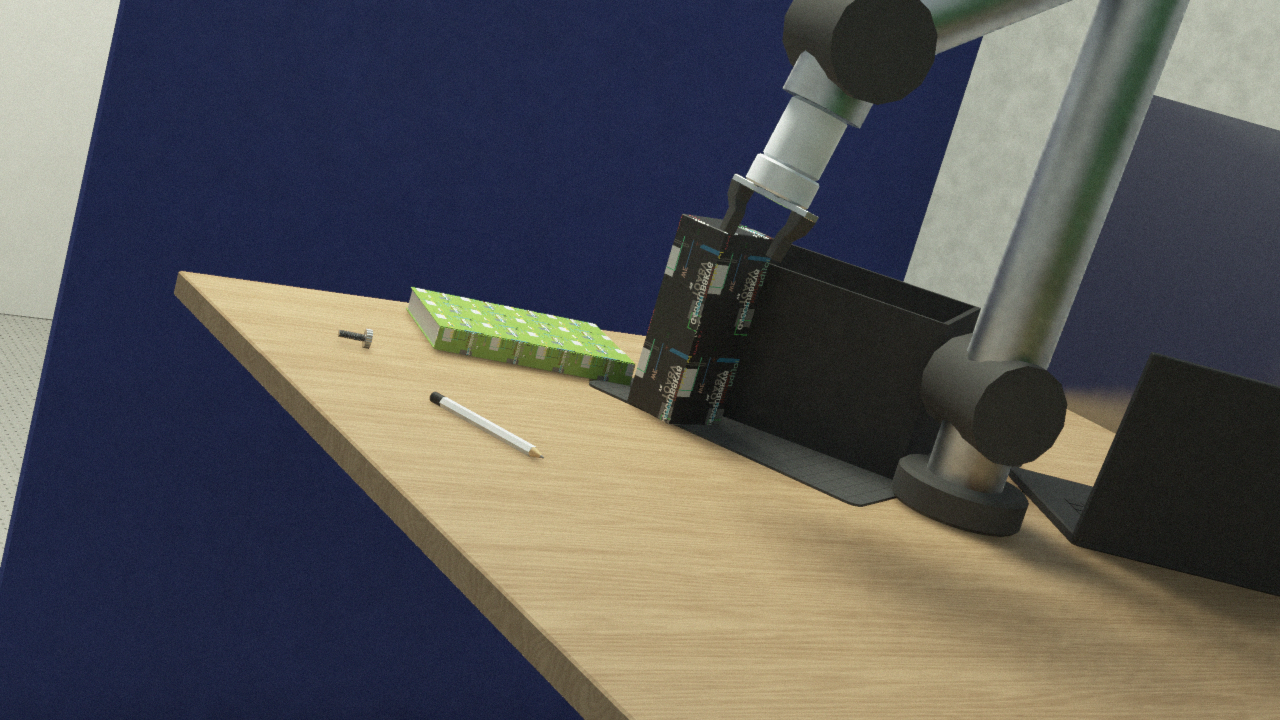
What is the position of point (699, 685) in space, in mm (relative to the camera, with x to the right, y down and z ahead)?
(39, 212, 1118)

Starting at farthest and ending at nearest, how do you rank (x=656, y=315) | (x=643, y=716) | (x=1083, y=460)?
1. (x=1083, y=460)
2. (x=656, y=315)
3. (x=643, y=716)

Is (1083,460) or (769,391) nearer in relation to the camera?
(769,391)

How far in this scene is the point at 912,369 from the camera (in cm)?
174.3

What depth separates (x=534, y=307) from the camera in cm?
242.5

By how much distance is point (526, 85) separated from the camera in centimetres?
230.0

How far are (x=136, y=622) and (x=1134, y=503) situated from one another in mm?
1303

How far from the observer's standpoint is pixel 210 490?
2262mm

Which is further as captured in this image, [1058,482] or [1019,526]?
[1058,482]

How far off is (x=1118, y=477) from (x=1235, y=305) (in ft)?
2.087

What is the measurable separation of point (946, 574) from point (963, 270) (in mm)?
4471

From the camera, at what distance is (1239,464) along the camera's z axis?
1698 mm

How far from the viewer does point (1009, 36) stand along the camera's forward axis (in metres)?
5.778

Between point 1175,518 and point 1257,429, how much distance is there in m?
0.119

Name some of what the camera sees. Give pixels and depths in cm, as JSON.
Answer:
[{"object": "box", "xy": [700, 322], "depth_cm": 170.1}, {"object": "bolt", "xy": [358, 336], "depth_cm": 168.1}]

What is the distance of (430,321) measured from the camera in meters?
1.788

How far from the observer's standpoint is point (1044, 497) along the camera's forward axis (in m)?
1.835

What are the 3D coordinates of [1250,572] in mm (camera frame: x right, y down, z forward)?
(620, 216, 1745)
